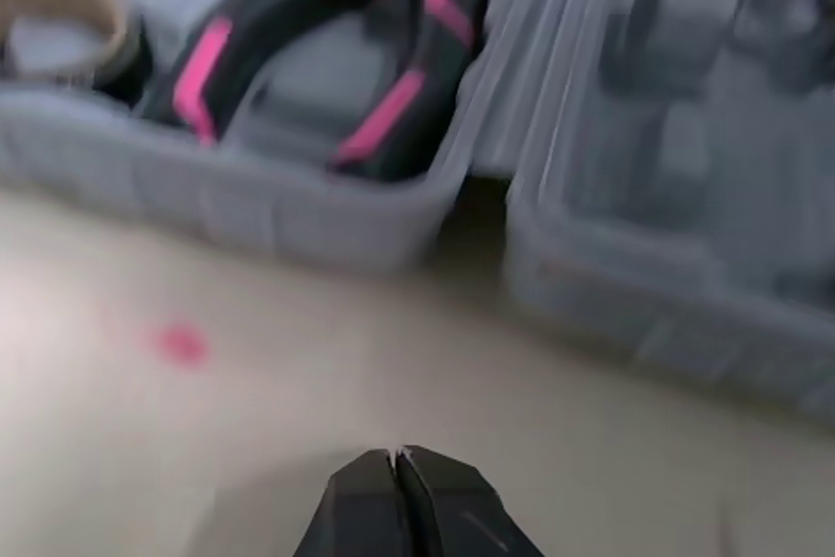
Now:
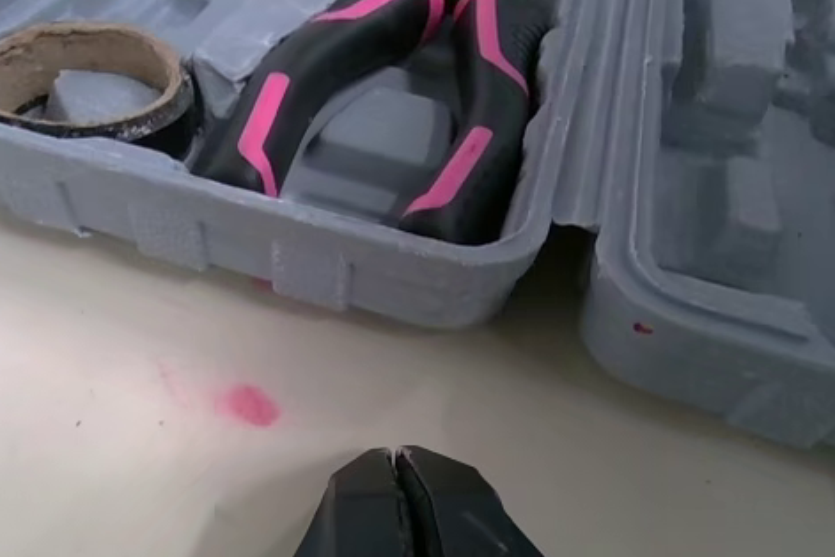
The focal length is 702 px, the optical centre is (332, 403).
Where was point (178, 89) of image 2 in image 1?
[124, 37]
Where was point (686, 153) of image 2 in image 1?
[634, 97]
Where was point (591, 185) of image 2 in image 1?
[515, 130]
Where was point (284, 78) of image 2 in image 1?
[226, 26]
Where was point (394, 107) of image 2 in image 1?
[343, 53]
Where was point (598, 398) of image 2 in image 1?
[516, 337]
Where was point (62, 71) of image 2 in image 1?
[17, 18]
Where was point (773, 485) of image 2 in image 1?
[677, 420]
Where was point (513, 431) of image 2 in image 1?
[429, 368]
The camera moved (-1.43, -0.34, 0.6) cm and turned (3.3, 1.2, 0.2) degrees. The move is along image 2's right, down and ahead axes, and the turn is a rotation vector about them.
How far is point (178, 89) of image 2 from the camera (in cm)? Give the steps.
Match in image 1: (124, 37)
Lens distortion: small
With the camera's turn undone = (124, 37) rotated by (-3.3, -1.2, -0.2) degrees = (113, 86)
Disparity in x = 113 − 178 = -65 px
Pixels from centre = 113 − 332 = -219 px
Depth = (focal length × move right − pixels from centre × move ahead) / disparity = (702 × (-1.43) − (-219) × 0.6) / (-65) = (-1003.86 − (-131.4)) / (-65) = -872.46 / (-65) = 13.4 cm
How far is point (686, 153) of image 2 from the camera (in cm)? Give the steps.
Match in image 1: (634, 97)
Lens distortion: small
With the camera's turn undone = (634, 97) rotated by (-3.3, -1.2, -0.2) degrees = (609, 145)
Disparity in x = 609 − 686 = -77 px
Pixels from centre = 609 − 332 = 277 px
Depth = (focal length × move right − pixels from centre × move ahead) / disparity = (702 × (-1.43) − 277 × 0.6) / (-77) = (-1003.86 − 166.2) / (-77) = -1170.06 / (-77) = 15.2 cm
